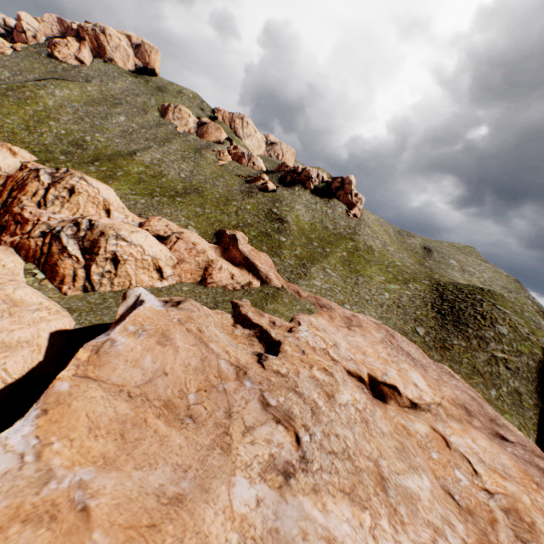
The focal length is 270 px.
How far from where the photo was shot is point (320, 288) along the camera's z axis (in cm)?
3931

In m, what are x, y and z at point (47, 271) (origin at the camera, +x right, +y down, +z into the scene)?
(-23.96, -0.05, 28.98)

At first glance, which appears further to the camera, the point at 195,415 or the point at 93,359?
the point at 93,359

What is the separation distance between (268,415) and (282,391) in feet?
5.76

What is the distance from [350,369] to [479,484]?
10729 mm

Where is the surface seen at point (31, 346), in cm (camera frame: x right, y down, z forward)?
(-1870, 579, 2119)

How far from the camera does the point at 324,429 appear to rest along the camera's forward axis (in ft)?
52.3

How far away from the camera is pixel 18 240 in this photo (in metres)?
30.1

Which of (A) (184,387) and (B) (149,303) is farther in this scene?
(B) (149,303)

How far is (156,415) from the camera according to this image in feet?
48.0

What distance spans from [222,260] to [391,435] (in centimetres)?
2902

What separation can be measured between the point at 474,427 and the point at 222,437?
2218 cm

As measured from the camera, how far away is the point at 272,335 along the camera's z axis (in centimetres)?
2445

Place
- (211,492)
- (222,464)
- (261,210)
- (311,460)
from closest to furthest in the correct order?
1. (211,492)
2. (222,464)
3. (311,460)
4. (261,210)

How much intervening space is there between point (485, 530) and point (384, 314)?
25.3m

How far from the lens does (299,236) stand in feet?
177

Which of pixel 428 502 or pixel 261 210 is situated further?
pixel 261 210

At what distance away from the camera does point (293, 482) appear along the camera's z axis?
13.0 metres

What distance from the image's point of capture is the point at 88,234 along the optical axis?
31312mm

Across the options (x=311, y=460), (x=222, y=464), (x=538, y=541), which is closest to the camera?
(x=222, y=464)

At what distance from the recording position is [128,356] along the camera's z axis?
17.1 metres

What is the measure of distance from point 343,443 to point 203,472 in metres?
8.21

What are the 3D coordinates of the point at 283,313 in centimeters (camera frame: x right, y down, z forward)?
(137, 491, 3238)
